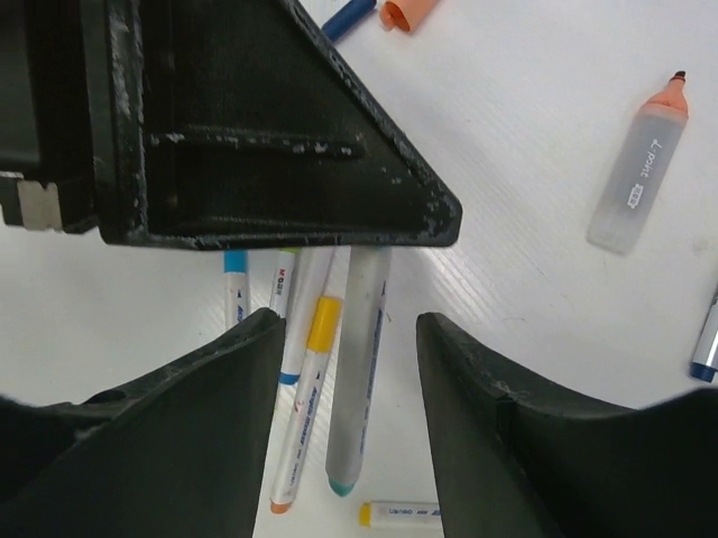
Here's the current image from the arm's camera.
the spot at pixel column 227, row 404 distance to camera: 9 centimeters
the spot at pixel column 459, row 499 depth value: 10 centimeters
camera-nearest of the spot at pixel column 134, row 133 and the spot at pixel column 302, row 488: the spot at pixel column 134, row 133
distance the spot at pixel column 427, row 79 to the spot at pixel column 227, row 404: 23 centimeters
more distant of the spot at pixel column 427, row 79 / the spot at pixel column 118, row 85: the spot at pixel column 427, row 79
